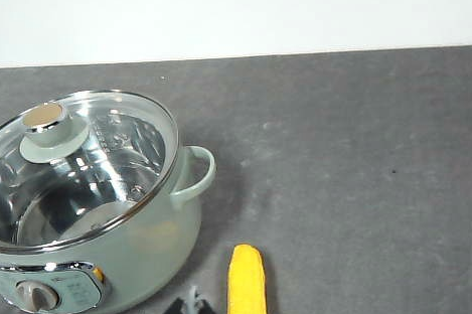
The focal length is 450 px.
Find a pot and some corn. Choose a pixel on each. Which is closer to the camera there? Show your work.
Pot: at (80, 206), depth ≈ 56.4 cm
Corn: at (248, 297), depth ≈ 43.4 cm
Compare the depths: 43.4 < 56.4
Closer: corn
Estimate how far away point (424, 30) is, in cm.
68.7
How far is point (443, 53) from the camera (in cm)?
68.8
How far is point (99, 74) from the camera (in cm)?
84.3
